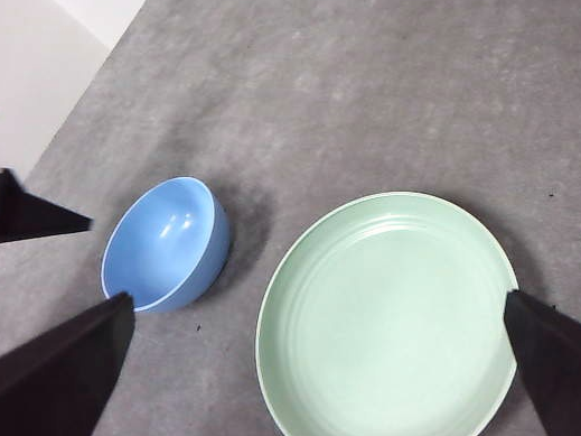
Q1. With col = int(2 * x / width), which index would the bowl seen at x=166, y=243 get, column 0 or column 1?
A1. column 0

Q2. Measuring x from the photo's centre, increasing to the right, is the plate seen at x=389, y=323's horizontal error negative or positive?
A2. positive

